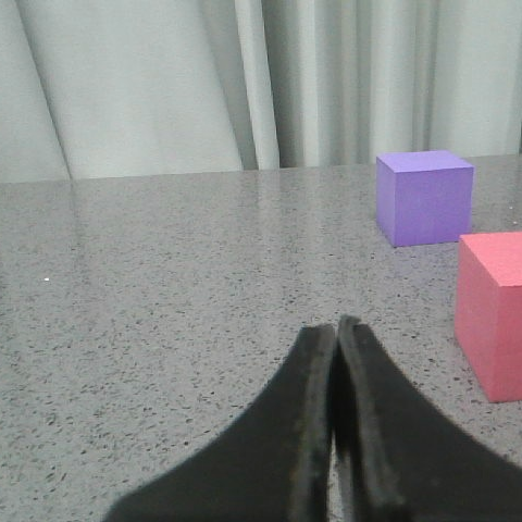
A grasp on the purple cube at <423, 187> requires a jaw opening of about 76 mm.
By my estimate, the purple cube at <423, 187> is 395 mm from the camera.
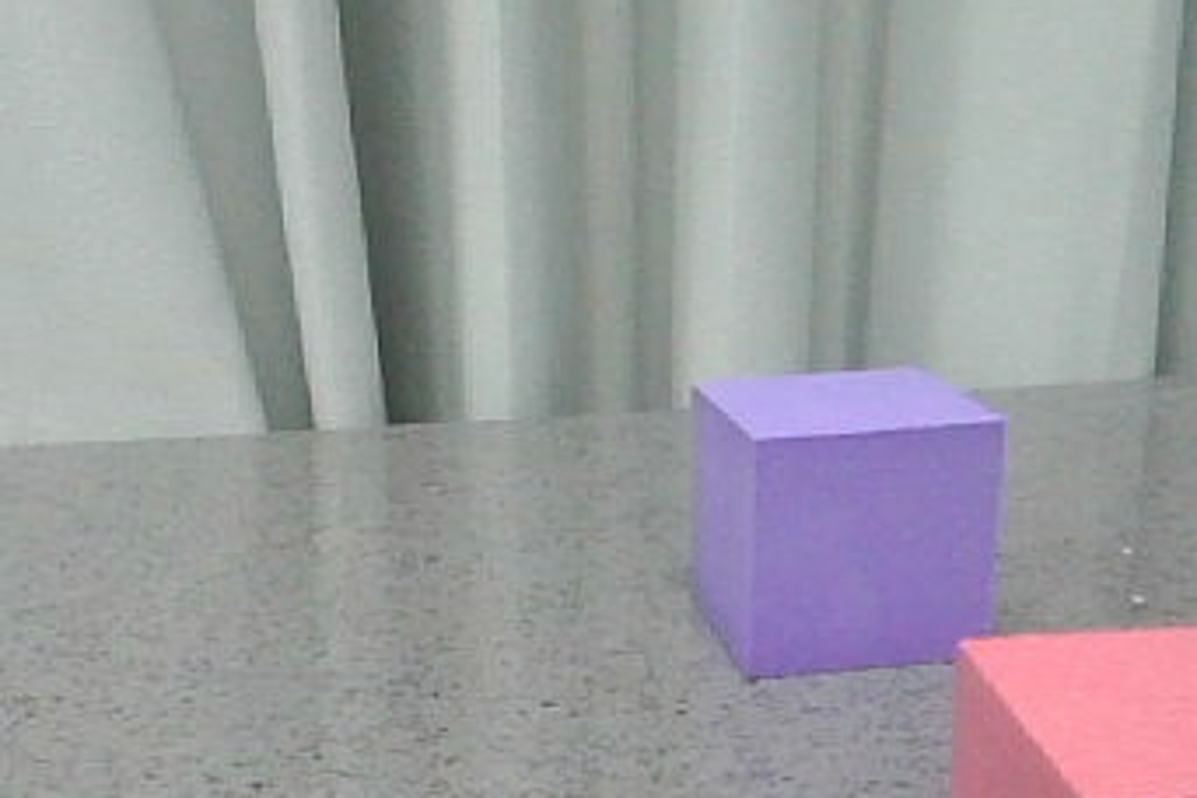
By my estimate, the purple cube at <852, 484> is 396 mm from the camera.
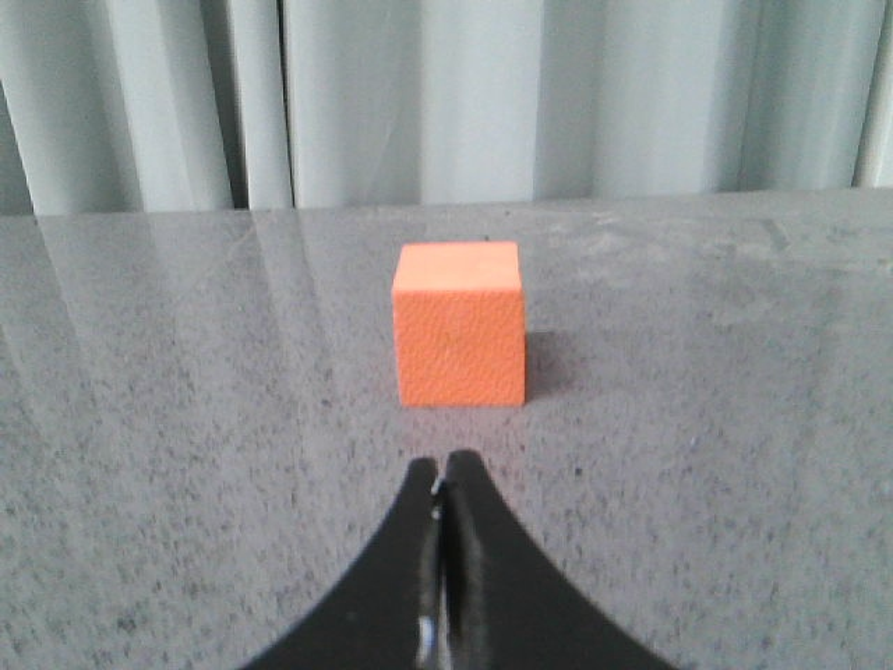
By my estimate, the orange cube at <456, 293> is 302 mm from the camera.
